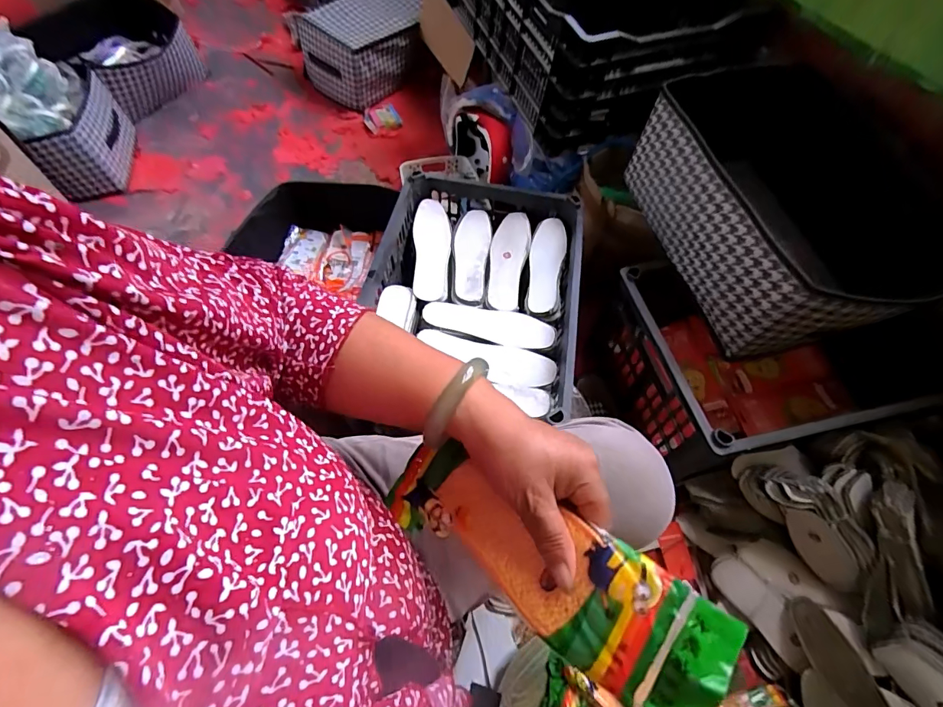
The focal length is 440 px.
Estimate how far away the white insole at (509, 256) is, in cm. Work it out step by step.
Edge pixels: (517, 212), (498, 310)
Real size ≈ 18.4 cm
Apparent size = √((517 - 498)² + (310 - 212)²) = 100 px
Depth = focal length · real size / apparent size = 440 · 18.4 / 100 = 81.0 cm
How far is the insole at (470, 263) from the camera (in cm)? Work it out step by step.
Edge pixels: (477, 209), (464, 303)
Real size ≈ 17.4 cm
Apparent size = √((477 - 464)² + (303 - 209)²) = 95 px
Depth = focal length · real size / apparent size = 440 · 17.4 / 95 = 80.6 cm
